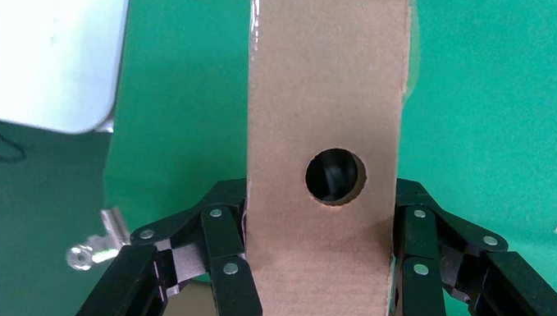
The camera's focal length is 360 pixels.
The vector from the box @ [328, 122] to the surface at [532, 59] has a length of 27.4 centimeters.
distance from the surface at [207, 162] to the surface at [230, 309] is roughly 26.6 centimeters
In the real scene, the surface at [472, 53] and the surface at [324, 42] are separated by 24.2 centimeters, point to point.
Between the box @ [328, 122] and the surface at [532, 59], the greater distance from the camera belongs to the surface at [532, 59].
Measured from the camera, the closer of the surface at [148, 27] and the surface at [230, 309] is the surface at [230, 309].
